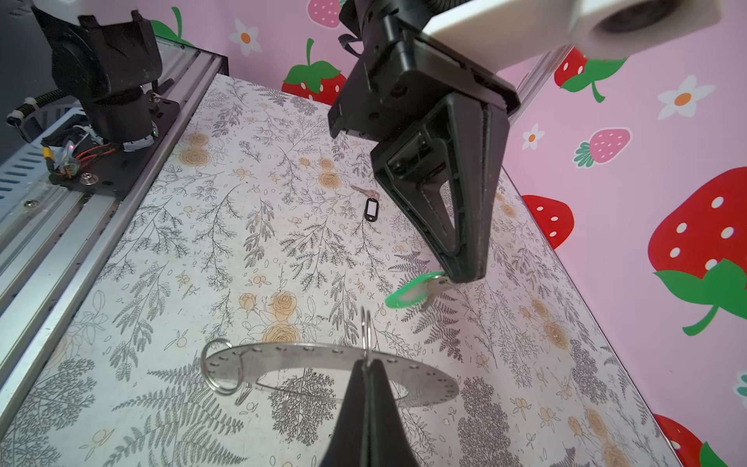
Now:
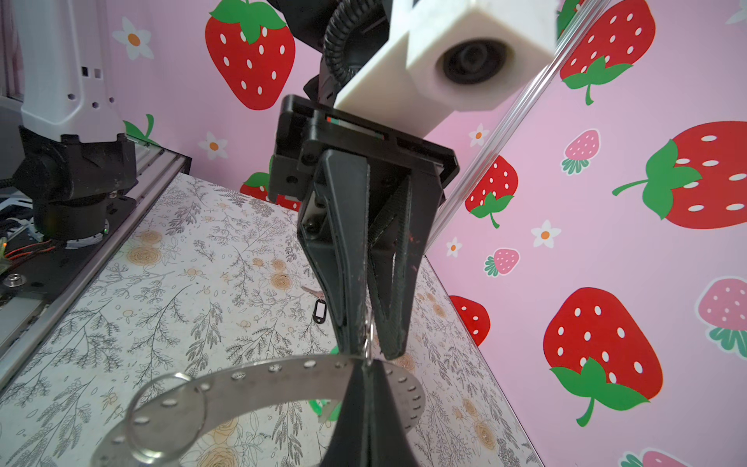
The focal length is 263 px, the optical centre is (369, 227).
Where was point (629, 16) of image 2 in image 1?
out of view
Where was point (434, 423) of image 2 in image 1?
[497, 320]
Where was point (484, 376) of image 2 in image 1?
[559, 278]
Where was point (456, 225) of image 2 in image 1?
[539, 107]
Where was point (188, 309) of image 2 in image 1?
[241, 206]
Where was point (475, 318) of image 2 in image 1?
[554, 218]
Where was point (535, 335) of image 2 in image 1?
[639, 234]
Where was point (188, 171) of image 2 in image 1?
[226, 71]
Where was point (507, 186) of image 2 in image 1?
hidden
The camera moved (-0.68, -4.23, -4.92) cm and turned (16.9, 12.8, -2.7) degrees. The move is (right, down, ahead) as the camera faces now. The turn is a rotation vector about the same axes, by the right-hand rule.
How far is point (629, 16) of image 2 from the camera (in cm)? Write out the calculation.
Match in image 1: out of view, so can't triangulate
Estimated depth ≈ 57.0 cm
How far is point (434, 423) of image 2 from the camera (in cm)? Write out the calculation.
Match in image 1: (497, 320)
Lens distortion: small, but non-square pixels can throw off triangulation
Estimated depth ≈ 41.5 cm
